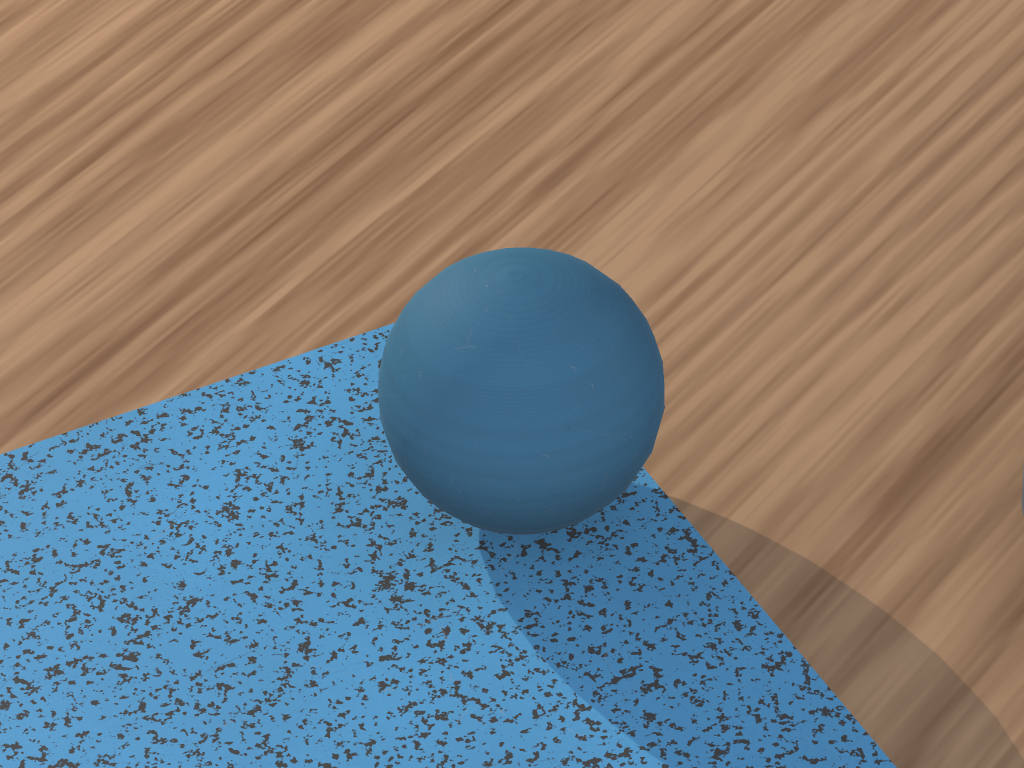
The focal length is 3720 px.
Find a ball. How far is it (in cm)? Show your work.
Location: (521, 390)
Endpoints: (514, 248), (527, 533)
Size in the image = √((527 - 514)² + (533 - 248)²) = 285 px
True size ≈ 5.6 cm
Depth = focal length × true size / size in the image = 3720 × 5.6 / 285 = 73.1 cm
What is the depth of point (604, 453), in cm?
71.5
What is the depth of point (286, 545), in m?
0.745
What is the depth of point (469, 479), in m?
0.715
